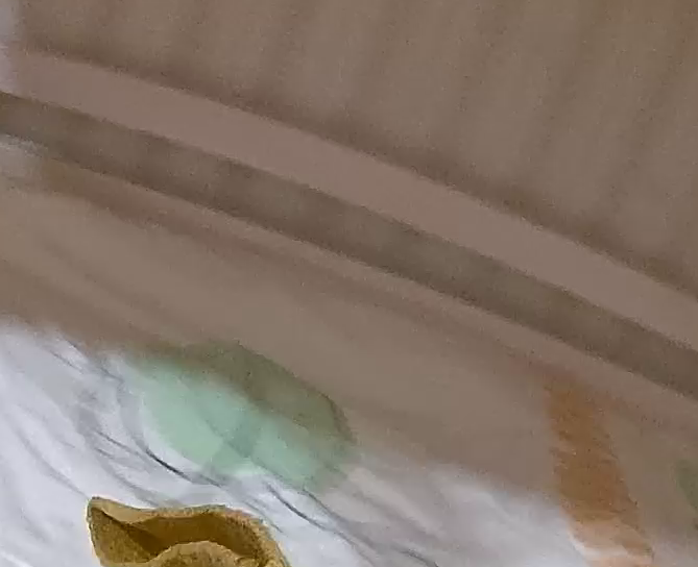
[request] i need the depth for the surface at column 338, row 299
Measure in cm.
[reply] 100.4 centimeters
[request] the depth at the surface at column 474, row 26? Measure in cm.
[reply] 101.8 centimeters
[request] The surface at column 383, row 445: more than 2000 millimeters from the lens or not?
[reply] no
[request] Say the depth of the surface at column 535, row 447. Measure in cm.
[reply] 90.5 centimeters
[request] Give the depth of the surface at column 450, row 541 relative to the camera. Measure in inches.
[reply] 27.3 inches
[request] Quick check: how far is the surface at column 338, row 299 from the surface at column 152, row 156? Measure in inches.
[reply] 13.2 inches
